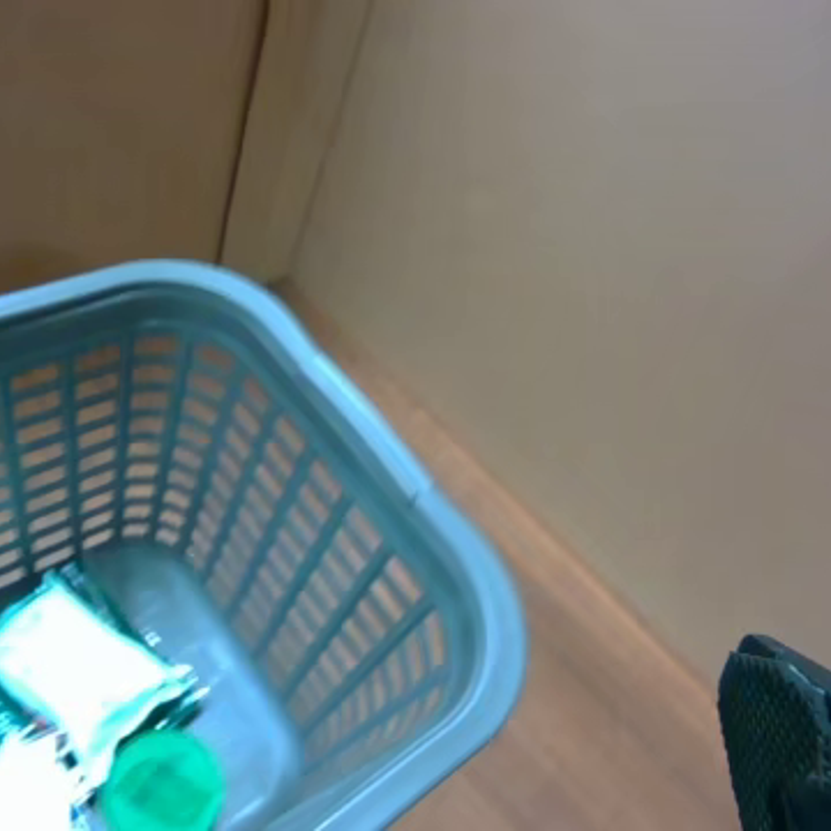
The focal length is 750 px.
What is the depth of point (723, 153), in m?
0.487
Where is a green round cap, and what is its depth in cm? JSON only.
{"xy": [160, 788], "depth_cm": 44.9}
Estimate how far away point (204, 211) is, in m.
0.727
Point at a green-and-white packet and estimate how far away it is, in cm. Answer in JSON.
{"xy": [68, 679], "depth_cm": 46.6}
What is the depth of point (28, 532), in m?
0.483
